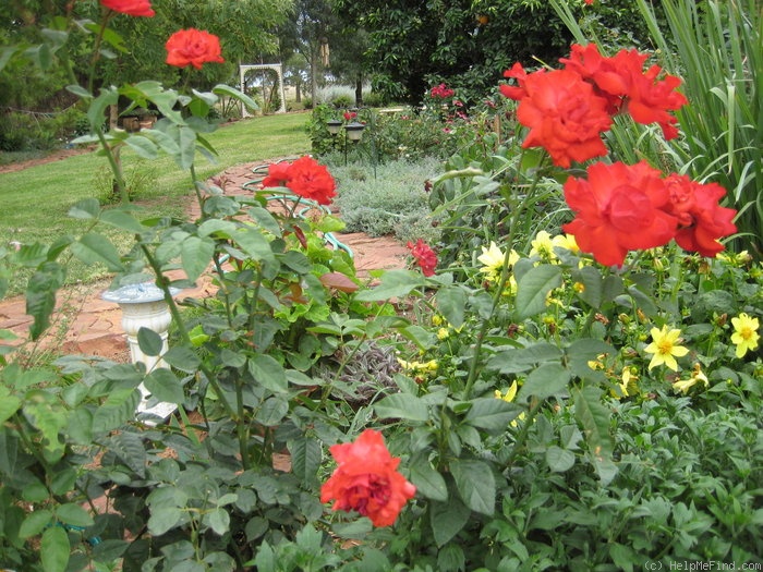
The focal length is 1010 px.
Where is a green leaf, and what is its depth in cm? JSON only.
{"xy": [595, 430], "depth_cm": 90.4}
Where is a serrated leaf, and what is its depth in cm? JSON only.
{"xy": [492, 414], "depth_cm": 95.8}
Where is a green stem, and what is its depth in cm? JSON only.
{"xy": [500, 281], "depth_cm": 100.6}
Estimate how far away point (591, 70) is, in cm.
90.3
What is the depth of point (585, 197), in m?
0.839
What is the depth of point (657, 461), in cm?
105.8
